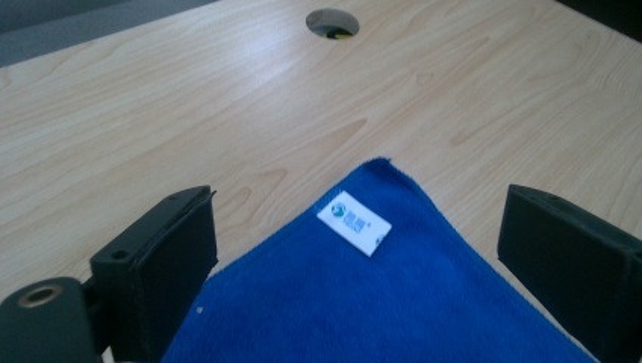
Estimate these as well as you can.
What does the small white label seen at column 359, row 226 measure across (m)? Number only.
0.021
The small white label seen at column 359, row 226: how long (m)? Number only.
0.036
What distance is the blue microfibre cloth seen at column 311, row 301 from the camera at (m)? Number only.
0.162
